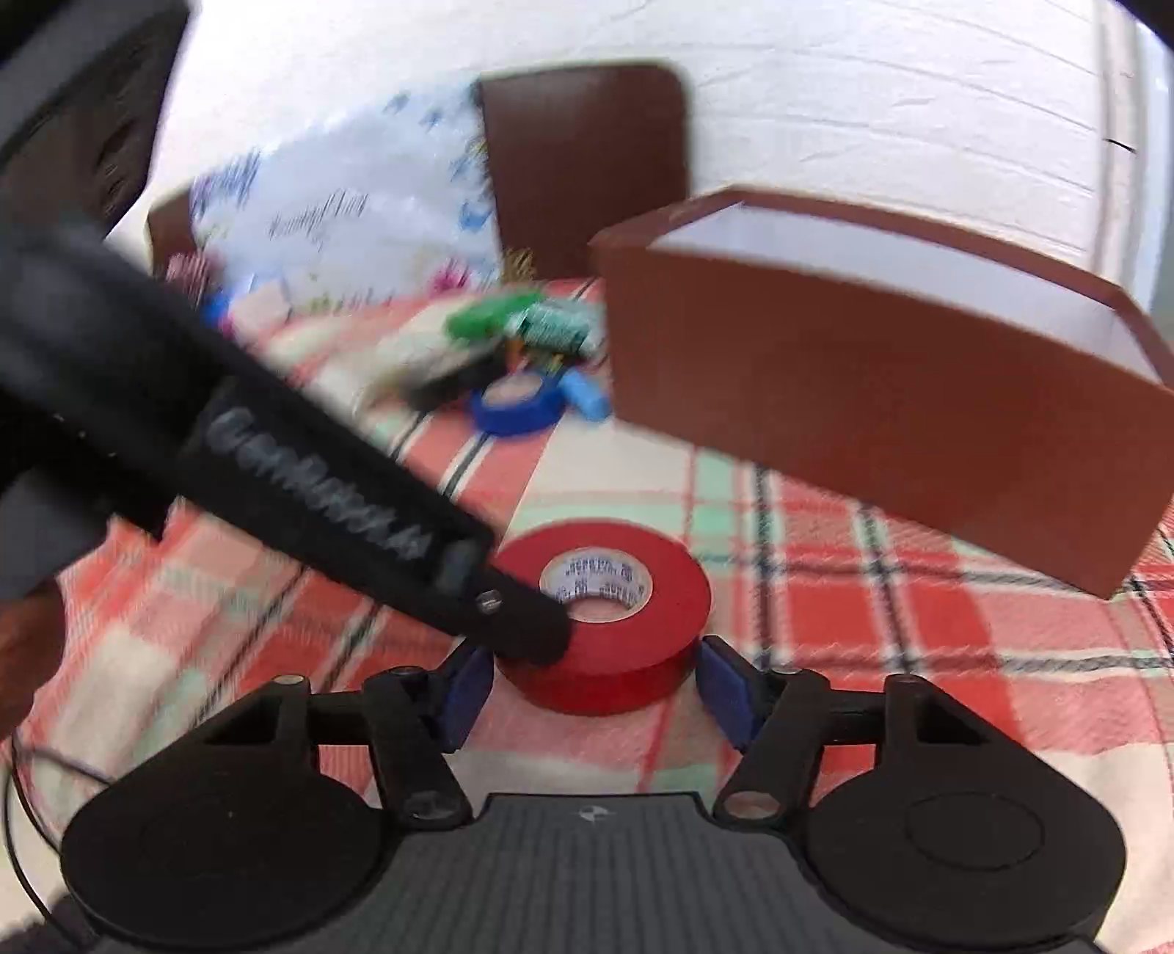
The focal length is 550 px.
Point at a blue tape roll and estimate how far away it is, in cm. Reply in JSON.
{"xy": [540, 412], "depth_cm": 30.8}
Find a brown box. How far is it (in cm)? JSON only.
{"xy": [963, 382], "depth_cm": 15.7}
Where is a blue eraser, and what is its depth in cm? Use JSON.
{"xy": [585, 395], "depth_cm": 31.0}
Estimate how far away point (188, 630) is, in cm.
21.4
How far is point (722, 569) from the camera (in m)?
0.217
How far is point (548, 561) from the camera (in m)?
0.155
